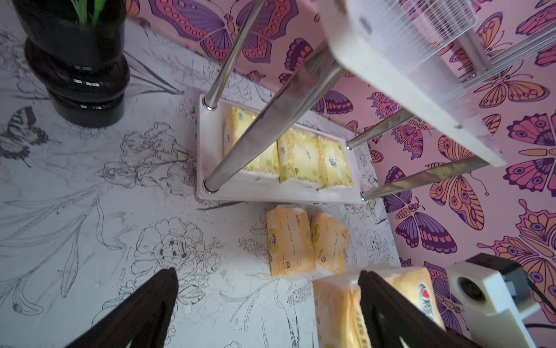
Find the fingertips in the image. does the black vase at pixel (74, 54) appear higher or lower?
Higher

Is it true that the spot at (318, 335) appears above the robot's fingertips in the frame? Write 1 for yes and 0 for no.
0

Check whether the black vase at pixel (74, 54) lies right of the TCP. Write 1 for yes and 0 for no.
0

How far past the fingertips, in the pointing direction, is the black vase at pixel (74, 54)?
Approximately 179 millimeters

